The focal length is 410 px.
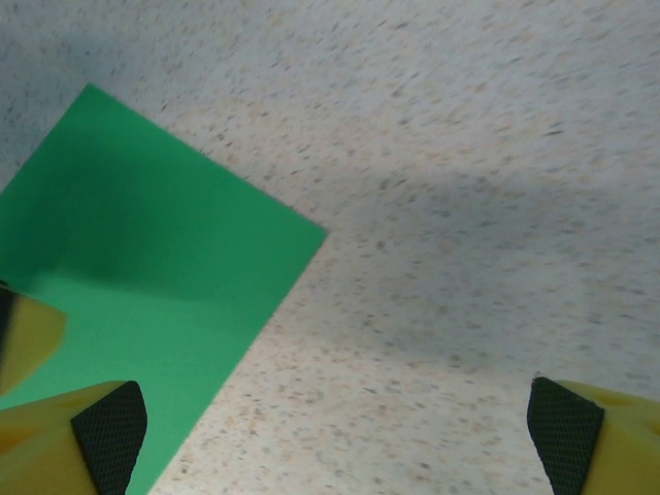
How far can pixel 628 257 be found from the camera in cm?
17.8

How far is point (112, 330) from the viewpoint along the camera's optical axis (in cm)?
21.3

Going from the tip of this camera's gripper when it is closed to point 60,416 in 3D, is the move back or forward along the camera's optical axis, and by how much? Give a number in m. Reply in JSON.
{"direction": "back", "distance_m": 0.021}

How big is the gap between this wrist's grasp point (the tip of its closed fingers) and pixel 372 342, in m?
0.098

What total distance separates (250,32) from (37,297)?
7.81 inches

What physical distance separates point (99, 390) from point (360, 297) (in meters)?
0.128

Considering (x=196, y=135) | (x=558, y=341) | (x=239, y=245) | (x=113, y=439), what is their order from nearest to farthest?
(x=113, y=439) → (x=558, y=341) → (x=239, y=245) → (x=196, y=135)

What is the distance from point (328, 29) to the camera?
0.235m

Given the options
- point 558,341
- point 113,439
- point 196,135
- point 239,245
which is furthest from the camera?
point 196,135

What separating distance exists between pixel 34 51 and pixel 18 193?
0.104m

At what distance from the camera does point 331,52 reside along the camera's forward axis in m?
0.230

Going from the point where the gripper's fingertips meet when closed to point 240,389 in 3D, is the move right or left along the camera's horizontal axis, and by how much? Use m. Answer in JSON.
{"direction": "left", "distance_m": 0.045}

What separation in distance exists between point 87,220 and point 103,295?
0.156 ft

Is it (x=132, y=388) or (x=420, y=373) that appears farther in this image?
(x=420, y=373)

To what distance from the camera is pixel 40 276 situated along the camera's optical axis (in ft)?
0.750

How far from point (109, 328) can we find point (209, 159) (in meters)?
0.106

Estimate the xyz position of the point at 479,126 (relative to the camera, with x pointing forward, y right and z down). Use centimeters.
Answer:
(20.5, 7.5, -6.4)

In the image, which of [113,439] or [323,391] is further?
[323,391]

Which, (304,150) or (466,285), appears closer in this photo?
(466,285)

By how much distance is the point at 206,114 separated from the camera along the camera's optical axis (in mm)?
235

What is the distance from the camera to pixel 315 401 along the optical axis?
0.613ft

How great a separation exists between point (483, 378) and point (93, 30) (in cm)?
31.8

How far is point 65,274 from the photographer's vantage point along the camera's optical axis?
0.741ft

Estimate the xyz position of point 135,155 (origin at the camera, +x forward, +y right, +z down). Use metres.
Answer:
(0.237, -0.116, -0.057)

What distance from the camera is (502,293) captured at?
0.184 metres

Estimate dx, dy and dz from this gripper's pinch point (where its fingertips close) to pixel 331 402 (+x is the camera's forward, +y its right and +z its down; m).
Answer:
(0.092, -0.001, 0.035)

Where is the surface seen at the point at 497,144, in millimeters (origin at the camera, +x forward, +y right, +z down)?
(201, 83, -53)
